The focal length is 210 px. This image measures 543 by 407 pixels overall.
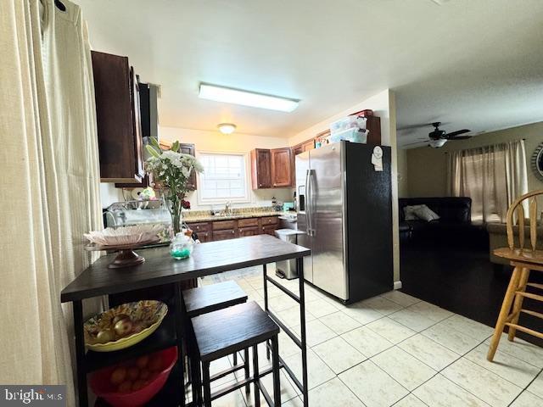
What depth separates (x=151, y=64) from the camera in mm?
2043

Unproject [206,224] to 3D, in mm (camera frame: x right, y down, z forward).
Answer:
(-1136, 364, 3676)

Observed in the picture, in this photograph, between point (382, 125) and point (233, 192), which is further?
point (233, 192)

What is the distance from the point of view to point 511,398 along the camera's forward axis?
4.06 ft

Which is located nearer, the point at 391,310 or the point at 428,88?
the point at 391,310

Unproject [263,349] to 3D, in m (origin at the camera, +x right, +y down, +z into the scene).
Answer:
(-0.07, 1.24, 1.78)

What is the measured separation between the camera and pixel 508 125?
15.6ft

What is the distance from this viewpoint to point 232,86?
2484 mm

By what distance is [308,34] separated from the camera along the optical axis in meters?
1.70

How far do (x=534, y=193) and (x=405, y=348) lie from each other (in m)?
1.42

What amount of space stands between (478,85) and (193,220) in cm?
451

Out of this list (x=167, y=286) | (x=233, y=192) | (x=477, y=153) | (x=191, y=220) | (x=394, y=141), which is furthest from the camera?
(x=477, y=153)

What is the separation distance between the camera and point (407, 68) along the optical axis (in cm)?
224

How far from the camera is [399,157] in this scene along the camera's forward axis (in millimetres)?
6703

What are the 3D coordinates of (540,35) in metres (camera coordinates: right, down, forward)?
(2.34, -1.46, 1.82)

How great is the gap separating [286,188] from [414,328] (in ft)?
11.7

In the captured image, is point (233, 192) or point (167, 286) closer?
point (167, 286)

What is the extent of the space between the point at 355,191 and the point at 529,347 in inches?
69.6

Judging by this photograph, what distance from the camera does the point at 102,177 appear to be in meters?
1.21

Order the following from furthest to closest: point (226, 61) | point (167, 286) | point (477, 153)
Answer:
point (477, 153) > point (226, 61) > point (167, 286)

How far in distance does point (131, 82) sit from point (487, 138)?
7493mm

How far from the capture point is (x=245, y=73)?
2242 millimetres

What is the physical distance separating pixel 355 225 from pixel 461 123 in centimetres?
418
